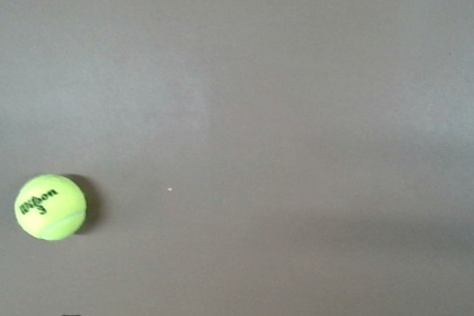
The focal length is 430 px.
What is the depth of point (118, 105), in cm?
46.3
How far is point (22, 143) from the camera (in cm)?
47.7
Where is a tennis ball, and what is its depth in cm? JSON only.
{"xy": [51, 206], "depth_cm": 42.2}
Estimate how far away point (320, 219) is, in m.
0.46
